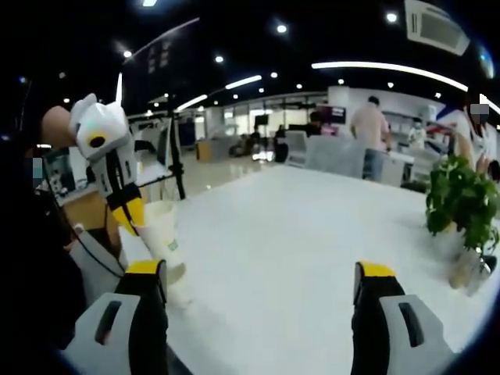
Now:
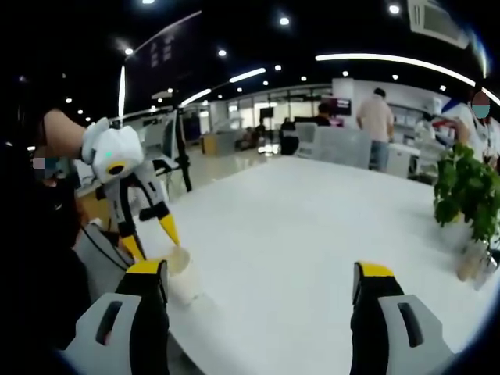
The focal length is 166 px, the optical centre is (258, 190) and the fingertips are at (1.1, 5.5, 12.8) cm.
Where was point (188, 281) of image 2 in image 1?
[182, 287]
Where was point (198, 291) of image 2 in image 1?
[192, 295]
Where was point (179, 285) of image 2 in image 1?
[173, 290]
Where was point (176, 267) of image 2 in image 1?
[170, 278]
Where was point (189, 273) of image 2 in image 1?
[183, 281]
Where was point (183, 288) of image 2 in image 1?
[178, 293]
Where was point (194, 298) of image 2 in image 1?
[189, 302]
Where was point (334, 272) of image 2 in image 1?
[326, 280]
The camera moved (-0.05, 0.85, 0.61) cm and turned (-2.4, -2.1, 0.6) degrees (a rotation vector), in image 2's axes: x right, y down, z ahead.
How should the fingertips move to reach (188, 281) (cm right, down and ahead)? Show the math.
Match in image 1: (182, 287)
Lens distortion: too large to triangulate
Depth ≈ 21.1 cm
Right of the camera ≈ -10.8 cm
Down from the camera ≈ 14.1 cm
Offset = (right, down, depth) − fingertips = (-10.8, 14.1, 21.1) − (1.1, 5.5, 12.8) = (-11.9, 8.6, 8.3) cm
Between the fingers? no
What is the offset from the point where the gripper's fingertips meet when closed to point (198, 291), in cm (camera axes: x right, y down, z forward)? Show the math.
Match in image 1: (192, 295)
Lens distortion: too large to triangulate
Depth ≈ 23.8 cm
Right of the camera ≈ -10.4 cm
Down from the camera ≈ 17.7 cm
Offset = (right, down, depth) − fingertips = (-10.4, 17.7, 23.8) − (1.1, 5.5, 12.8) = (-11.5, 12.2, 11.0) cm
Between the fingers? no
